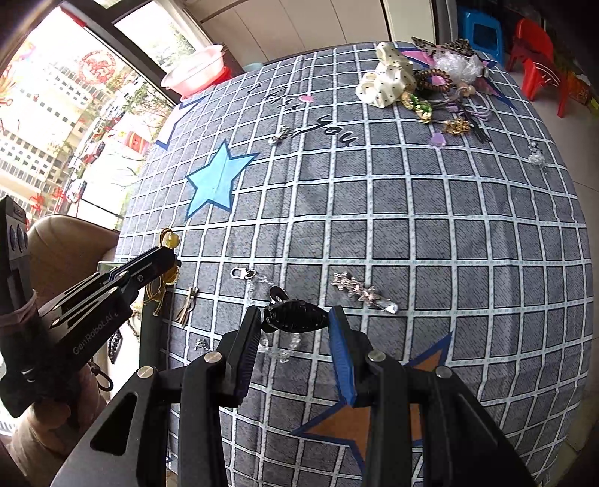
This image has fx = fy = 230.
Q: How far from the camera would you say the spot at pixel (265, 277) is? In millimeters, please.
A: About 224mm
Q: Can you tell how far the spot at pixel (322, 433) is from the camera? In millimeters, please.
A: About 164mm
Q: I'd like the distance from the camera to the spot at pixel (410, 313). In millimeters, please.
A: About 169mm
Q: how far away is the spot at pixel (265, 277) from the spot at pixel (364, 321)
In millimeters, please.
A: About 102mm
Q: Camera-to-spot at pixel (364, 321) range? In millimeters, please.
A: About 182mm
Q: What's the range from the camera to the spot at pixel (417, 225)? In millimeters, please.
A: About 183mm
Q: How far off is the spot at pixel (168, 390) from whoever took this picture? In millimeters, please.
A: About 61mm
